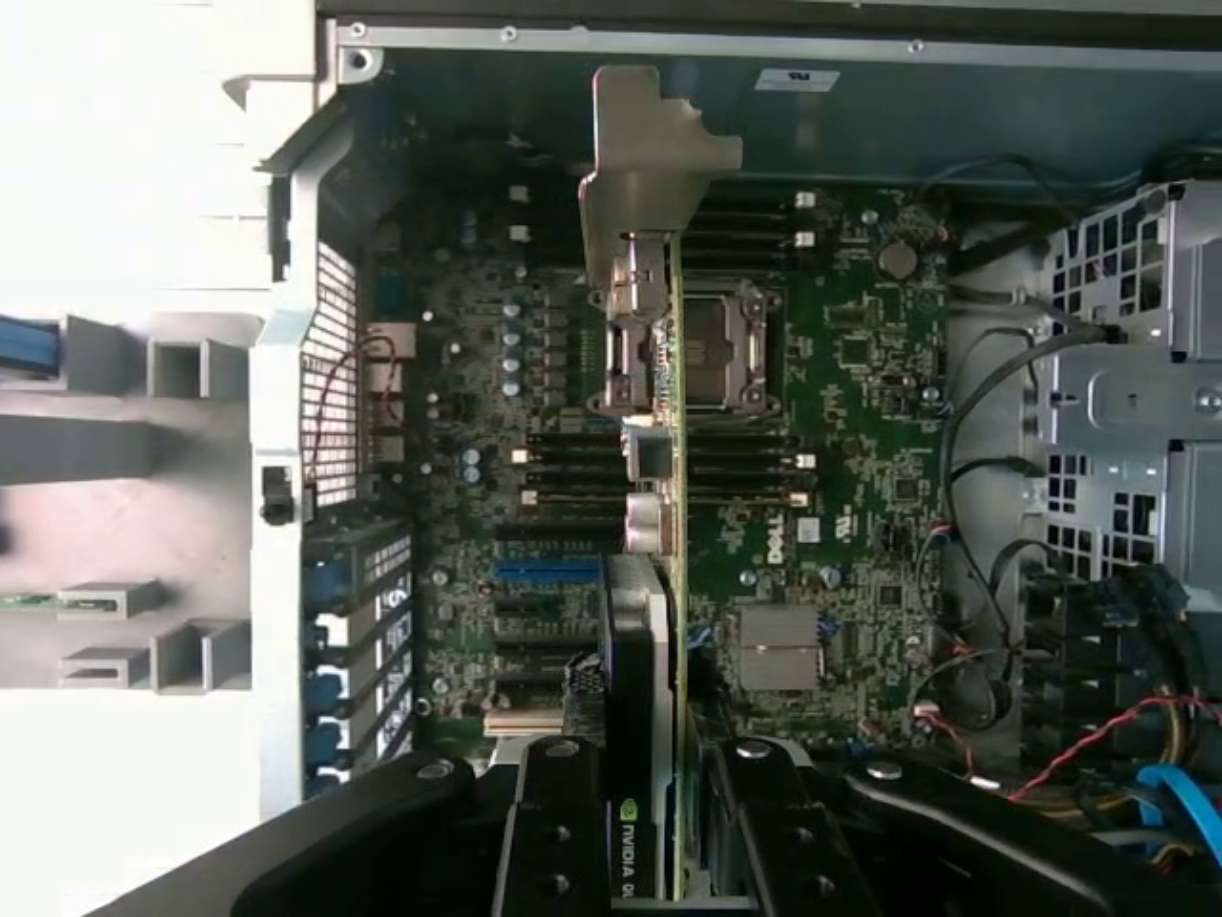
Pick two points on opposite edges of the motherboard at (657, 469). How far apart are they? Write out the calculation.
Physical size ≈ 29.5 cm
Edges: (380, 469), (934, 469)
Apparent size = 934 − 380 = 554 px
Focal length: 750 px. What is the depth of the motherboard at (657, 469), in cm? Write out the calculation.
Depth = focal length × physical size ÷ apparent size = 750 × 29.5 ÷ 554 = 39.9 cm
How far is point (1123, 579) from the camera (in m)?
0.325
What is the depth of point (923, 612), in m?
0.409
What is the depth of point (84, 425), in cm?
35.6
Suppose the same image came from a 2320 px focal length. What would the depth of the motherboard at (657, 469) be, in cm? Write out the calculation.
Depth = focal length × physical size ÷ apparent size = 2320 × 29.5 ÷ 554 = 123.5 cm
